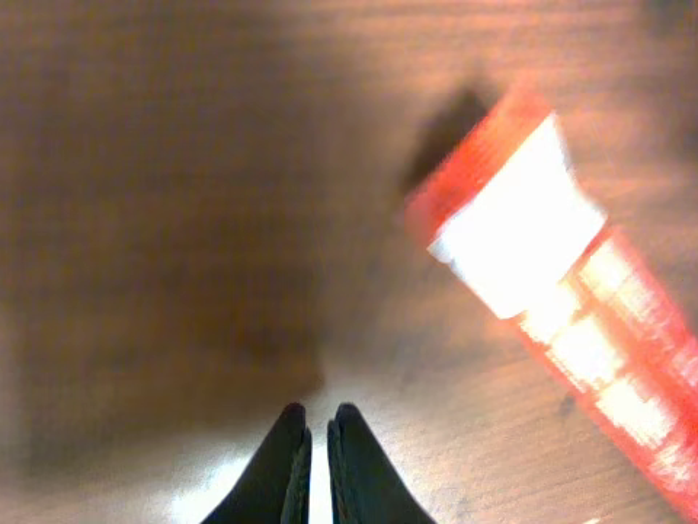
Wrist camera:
Determine whether the packet at column 573, row 320 is located at a distance greater than 10 inches from the camera. -> no
camera to point column 387, row 136 distance pls -> 4.2 inches
Which is the more faraway one, point column 147, row 189 or point column 627, row 427? -> point column 627, row 427
Relative to the camera, is point column 585, row 462 nearer than point column 169, row 361? -> no
How far does point column 214, row 326 lie from the point of view of this shot? -> 4.0 inches
How far is point column 384, row 435 from where the picture was taken? -> 4.5 inches
